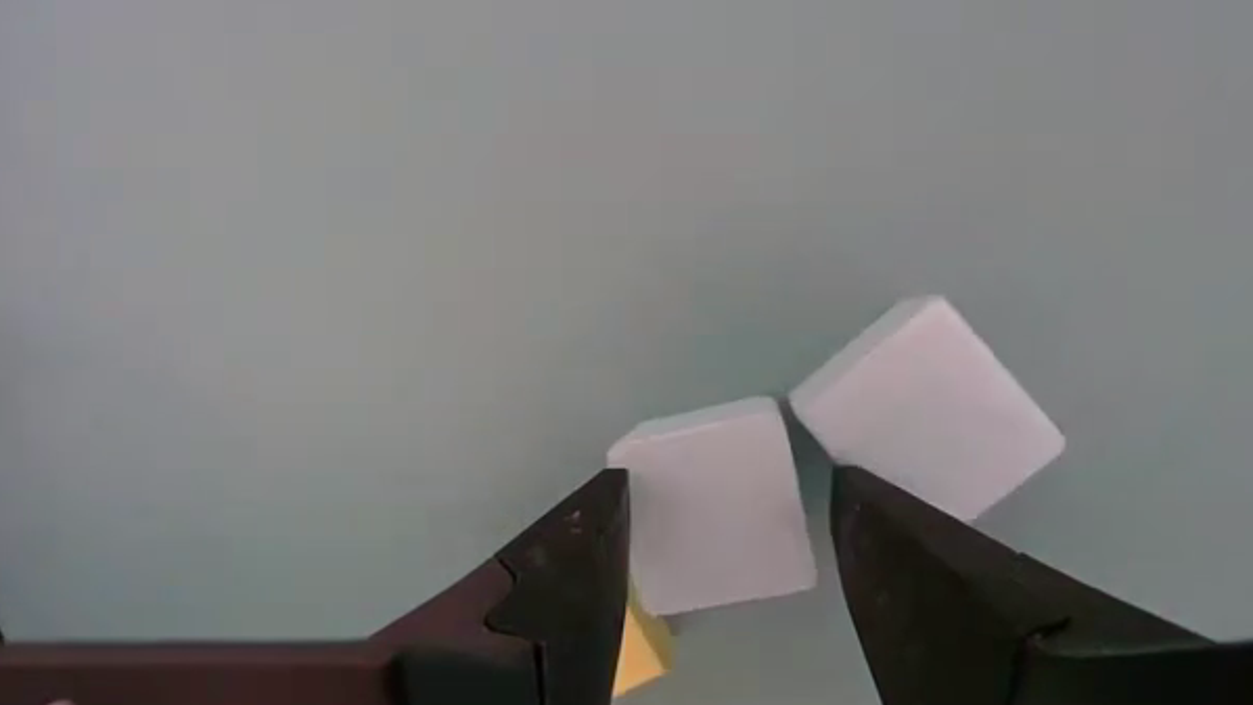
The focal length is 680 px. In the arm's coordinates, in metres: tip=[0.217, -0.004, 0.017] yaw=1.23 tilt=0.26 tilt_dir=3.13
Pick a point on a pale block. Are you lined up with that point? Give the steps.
Pale block: pixel (710, 532)
Spot straight below the gripper: (727, 500)
Gap right in the image ≈ -0.002 m
Gap up in the image ≈ -0.005 m
Image right, in the arm's axes = (cos(yaw), sin(yaw)) = (cos(1.23), sin(1.23)) = (0.334, 0.942)
Image up, in the arm's axes = (-sin(yaw), cos(yaw)) = (-0.942, 0.334)
Move = gap right × image right + gap up × image up = -0.002 × (0.334, 0.942) + (-0.005) × (-0.942, 0.334) = (0.004, -0.004) m
New position = tip + move = (0.217, -0.004) + (0.004, -0.004) = (0.221, -0.008) m
Distance to move = √(0.004² + (-0.004)²) = 0.006 m
Lined up (within 0.02 m)? 0.006 < 0.02, so yes
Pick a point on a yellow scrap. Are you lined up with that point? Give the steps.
Yellow scrap: pixel (643, 653)
Spot straight below the gripper: (727, 500)
Gap right in the image ≈ -0.015 m
Gap up in the image ≈ -0.033 m
Image right, in the arm's axes = (cos(yaw), sin(yaw)) = (cos(1.23), sin(1.23)) = (0.334, 0.942)
Image up, in the arm's axes = (-sin(yaw), cos(yaw)) = (-0.942, 0.334)
Move = gap right × image right + gap up × image up = -0.015 × (0.334, 0.942) + (-0.033) × (-0.942, 0.334) = (0.026, -0.025) m
New position = tip + move = (0.217, -0.004) + (0.026, -0.025) = (0.243, -0.029) m
Distance to move = √(0.026² + (-0.025)²) = 0.036 m
Lined up (within 0.02 m)? 0.036 ≥ 0.02, so no
